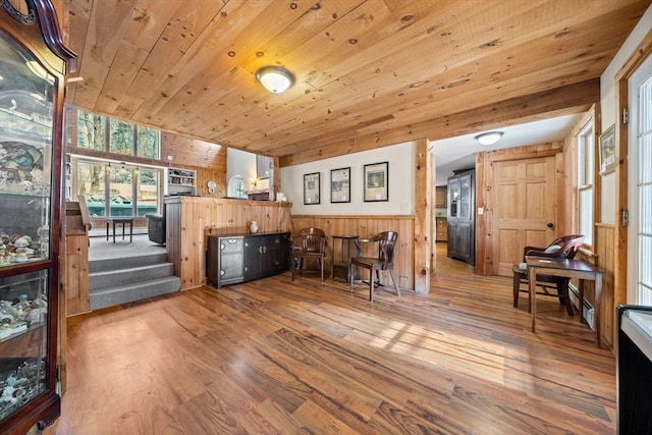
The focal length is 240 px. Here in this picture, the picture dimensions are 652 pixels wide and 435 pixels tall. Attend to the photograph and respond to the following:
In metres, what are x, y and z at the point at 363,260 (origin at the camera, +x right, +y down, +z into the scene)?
(0.52, 0.59, 3.32)

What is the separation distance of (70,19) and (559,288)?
4.75 meters

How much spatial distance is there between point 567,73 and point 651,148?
101 centimetres

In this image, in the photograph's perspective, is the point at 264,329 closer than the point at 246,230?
Yes

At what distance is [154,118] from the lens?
306cm

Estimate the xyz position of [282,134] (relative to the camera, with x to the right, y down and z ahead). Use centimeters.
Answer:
(-68, -130, 377)

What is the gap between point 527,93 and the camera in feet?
8.00

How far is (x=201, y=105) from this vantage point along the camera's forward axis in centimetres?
271

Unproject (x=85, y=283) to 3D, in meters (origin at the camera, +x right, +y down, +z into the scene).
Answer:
(-2.60, 0.72, 2.58)

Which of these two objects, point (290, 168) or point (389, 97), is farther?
point (290, 168)

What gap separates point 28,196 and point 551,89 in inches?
159

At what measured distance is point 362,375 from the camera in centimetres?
161

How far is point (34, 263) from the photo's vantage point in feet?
3.51

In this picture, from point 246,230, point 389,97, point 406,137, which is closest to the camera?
point 389,97

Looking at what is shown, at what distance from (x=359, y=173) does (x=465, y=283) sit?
7.86ft

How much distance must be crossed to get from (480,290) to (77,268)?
4894 mm

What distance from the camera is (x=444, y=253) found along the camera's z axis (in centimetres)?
666

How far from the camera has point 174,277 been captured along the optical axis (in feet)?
11.0

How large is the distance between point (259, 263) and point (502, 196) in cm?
427

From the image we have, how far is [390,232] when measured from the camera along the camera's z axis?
3.41 m

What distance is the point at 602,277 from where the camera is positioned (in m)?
1.97

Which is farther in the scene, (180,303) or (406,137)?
(406,137)

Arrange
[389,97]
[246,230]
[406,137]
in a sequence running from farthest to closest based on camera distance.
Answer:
1. [246,230]
2. [406,137]
3. [389,97]
